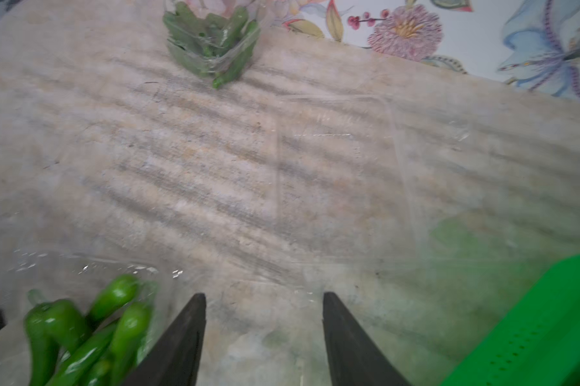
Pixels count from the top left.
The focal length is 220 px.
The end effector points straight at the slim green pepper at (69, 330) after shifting 16.1 cm left and 9.2 cm down.
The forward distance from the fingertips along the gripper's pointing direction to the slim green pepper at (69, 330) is 4.6 cm.
